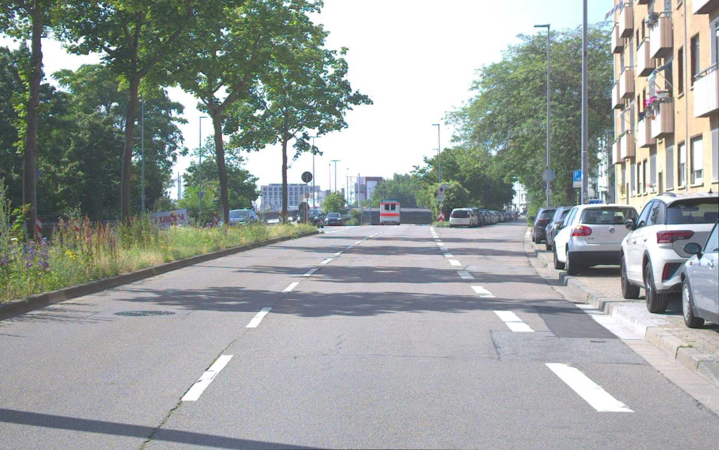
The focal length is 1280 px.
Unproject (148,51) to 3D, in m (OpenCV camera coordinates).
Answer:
(-5.22, -4.20, 32.11)

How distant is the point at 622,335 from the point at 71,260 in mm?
10335

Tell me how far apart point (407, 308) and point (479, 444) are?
10.6 m

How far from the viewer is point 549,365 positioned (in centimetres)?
1238

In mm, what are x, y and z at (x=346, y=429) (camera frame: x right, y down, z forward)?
(-69, 1427, 8816)

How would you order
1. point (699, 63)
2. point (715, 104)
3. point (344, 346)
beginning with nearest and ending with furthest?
1. point (344, 346)
2. point (715, 104)
3. point (699, 63)

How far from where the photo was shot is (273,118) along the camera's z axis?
6125cm

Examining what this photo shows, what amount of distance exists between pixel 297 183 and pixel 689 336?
49910 millimetres

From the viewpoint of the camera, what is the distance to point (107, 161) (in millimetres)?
78157

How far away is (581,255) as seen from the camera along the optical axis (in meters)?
26.5

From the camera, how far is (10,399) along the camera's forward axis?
394 inches

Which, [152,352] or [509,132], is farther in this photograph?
[509,132]

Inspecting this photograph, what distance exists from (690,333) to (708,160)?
2366cm

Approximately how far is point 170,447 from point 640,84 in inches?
1983

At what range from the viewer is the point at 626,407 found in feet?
32.6

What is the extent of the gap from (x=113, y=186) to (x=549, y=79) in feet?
89.7

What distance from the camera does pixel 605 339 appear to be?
1477cm

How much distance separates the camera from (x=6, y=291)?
688 inches

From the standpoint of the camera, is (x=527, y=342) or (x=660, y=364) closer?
(x=660, y=364)

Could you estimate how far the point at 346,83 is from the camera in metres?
64.5

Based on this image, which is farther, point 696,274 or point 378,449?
point 696,274

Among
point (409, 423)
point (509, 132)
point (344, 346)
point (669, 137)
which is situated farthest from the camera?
point (509, 132)

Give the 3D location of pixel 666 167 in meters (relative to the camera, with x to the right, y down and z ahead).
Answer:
(11.88, -2.03, 49.34)
